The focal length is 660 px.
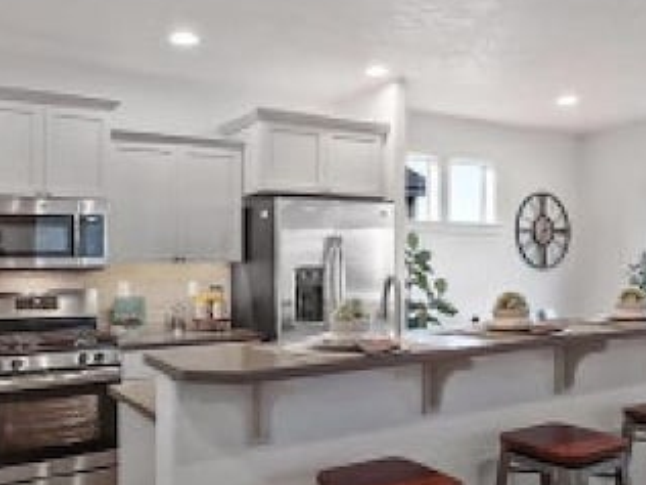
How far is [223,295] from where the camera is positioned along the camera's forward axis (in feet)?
16.5

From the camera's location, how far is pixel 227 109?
5279mm

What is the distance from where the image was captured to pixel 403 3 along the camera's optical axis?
142 inches

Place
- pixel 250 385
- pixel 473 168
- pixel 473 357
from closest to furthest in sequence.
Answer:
pixel 250 385
pixel 473 357
pixel 473 168

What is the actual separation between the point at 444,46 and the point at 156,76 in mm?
2142

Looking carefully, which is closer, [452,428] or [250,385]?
[250,385]

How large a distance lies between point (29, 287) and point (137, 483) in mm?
2530

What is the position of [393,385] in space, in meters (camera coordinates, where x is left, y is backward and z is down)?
(-0.25, -2.31, 0.51)

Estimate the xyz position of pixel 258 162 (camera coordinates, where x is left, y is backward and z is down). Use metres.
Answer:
(0.46, -4.76, -0.56)

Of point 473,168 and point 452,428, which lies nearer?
point 452,428

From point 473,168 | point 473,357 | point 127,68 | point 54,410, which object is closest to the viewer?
point 473,357

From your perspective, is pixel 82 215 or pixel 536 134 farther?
pixel 536 134

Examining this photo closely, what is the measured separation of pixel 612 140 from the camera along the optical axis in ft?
22.7

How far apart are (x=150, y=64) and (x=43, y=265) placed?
1.59 m

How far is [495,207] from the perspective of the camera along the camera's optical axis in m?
6.68

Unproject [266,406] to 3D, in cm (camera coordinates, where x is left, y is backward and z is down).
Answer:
(18, -205, 51)

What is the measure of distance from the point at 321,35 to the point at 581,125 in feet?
12.4

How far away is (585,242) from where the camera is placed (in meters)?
7.16

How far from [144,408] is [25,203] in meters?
2.42

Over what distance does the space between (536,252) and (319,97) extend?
9.68 feet

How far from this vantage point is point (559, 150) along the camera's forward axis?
7.13m

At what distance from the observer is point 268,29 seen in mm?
4027

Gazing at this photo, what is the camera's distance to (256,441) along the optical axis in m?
2.04
